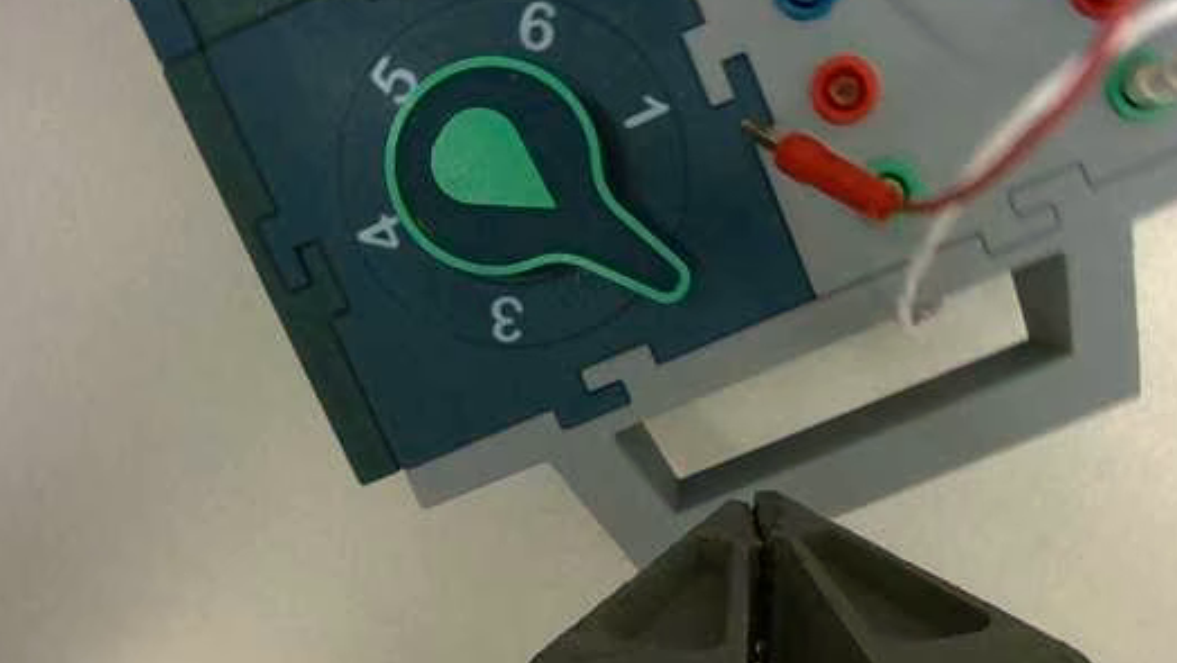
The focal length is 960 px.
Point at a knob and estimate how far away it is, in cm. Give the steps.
Position in the image: (504, 174)
Endpoints: (442, 262), (603, 156)
Apparent size = sqrt((603 - 442)^2 + (262 - 156)^2) = 193 px
True size ≈ 3.7 cm
Distance from the camera = focal length * true size / apparent size = 960 * 3.7 / 193 = 18.4 cm
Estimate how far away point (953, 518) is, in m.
0.300
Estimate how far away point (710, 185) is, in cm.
20.1
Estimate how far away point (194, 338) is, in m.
0.296
